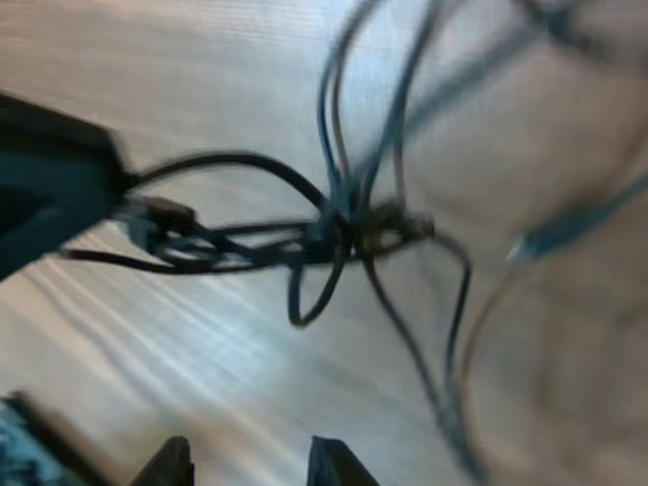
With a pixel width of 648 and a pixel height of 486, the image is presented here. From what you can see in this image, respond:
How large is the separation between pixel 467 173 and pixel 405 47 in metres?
0.07

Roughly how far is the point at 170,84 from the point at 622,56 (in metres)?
0.25

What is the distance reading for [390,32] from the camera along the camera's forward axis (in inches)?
10.84

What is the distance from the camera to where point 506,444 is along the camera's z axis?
0.875 feet

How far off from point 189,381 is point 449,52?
25.8cm

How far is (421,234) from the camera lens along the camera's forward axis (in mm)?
278

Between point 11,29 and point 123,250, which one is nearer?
point 123,250

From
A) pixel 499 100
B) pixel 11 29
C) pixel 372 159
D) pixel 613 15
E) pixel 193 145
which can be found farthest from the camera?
pixel 11 29

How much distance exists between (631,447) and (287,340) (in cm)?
16.9

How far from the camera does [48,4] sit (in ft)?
1.38

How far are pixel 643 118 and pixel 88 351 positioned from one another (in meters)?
0.40

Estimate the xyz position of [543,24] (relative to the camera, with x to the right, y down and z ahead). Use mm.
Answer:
(86, -87, 240)

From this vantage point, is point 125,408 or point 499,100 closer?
point 499,100

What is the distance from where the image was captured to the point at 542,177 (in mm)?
247

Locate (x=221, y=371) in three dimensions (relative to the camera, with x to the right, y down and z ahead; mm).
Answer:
(-66, 82, 362)

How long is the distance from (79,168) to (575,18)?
201 mm

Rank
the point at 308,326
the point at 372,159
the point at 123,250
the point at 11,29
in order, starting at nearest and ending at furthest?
the point at 372,159 < the point at 308,326 < the point at 123,250 < the point at 11,29

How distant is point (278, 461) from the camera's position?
34.3 centimetres

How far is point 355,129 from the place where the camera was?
29.0cm

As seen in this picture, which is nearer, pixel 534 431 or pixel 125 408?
pixel 534 431

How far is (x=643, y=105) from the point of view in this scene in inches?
8.87

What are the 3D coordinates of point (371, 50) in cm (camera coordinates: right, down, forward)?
(2.2, -9.2, 28.2)

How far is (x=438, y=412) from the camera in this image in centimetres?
28.3
